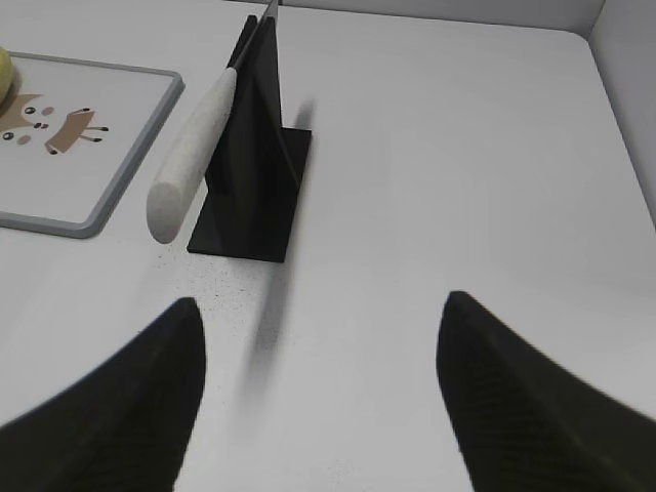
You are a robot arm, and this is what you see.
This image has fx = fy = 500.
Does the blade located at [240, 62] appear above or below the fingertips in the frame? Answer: above
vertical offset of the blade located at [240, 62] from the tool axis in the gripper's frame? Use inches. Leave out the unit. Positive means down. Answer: -1.3
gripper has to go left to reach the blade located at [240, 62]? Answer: yes
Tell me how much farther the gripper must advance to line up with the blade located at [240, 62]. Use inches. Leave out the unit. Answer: 10.8
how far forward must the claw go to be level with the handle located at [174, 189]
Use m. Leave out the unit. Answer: 0.135
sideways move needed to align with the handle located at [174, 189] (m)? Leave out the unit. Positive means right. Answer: -0.071
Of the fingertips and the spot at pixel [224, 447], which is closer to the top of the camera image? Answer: the fingertips
